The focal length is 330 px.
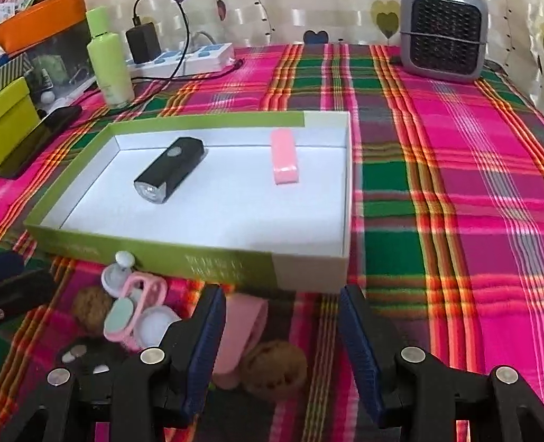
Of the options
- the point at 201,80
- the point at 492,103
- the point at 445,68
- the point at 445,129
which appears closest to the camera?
the point at 445,129

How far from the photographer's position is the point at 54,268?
217 mm

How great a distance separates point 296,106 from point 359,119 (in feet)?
0.235

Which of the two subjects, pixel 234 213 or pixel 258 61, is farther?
pixel 258 61

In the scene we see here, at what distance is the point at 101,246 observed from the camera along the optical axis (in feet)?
0.626

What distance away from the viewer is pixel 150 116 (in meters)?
0.371

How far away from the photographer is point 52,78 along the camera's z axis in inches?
20.22

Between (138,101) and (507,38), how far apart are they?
26.52 inches

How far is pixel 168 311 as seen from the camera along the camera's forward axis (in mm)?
164

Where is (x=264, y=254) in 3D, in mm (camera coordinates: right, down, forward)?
(-4, 16, 160)

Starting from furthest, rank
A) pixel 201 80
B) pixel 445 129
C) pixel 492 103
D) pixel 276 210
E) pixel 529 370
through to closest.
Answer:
1. pixel 201 80
2. pixel 492 103
3. pixel 445 129
4. pixel 276 210
5. pixel 529 370

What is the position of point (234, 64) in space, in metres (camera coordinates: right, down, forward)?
(-0.057, -0.236, 0.452)

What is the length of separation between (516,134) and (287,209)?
0.267 meters

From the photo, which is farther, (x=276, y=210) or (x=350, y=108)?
(x=350, y=108)

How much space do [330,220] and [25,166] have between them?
0.395 meters

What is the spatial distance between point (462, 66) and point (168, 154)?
1.211ft

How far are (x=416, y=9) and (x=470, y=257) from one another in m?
0.320

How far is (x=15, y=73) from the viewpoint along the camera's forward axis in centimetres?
40.5

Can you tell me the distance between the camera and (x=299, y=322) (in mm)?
170

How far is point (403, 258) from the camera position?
0.188 m

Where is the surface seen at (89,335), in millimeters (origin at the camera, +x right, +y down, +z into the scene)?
(-109, 69, 164)

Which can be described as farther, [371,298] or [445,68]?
[445,68]

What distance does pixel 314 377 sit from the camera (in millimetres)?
148
